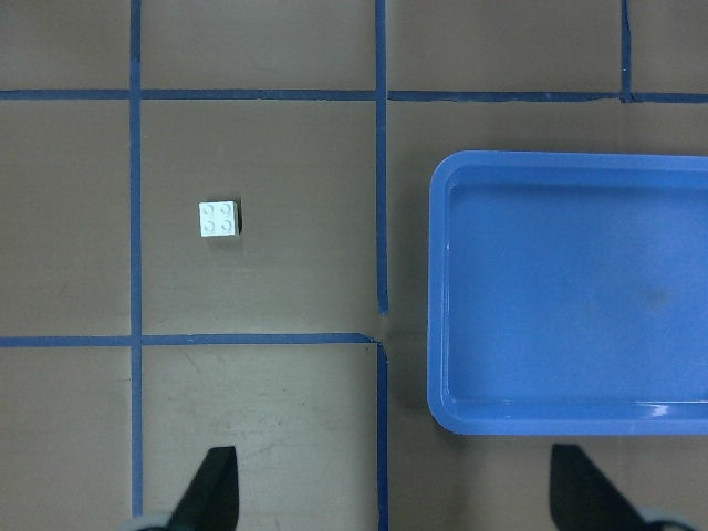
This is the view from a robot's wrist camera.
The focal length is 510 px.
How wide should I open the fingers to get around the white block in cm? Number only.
3.4

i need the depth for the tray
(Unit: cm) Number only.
51.0

